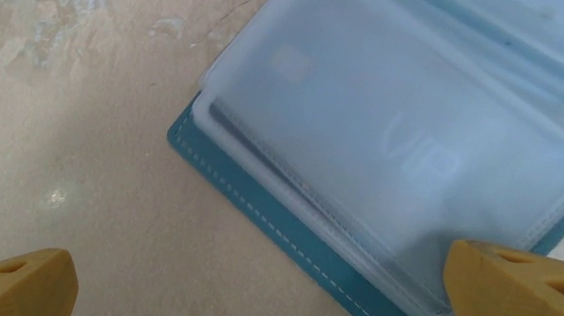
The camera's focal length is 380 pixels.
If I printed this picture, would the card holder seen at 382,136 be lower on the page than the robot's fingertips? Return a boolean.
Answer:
False.
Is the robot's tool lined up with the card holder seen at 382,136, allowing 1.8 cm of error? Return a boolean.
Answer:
False
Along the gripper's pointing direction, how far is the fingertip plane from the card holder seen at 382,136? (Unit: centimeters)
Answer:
Approx. 2.9 cm.
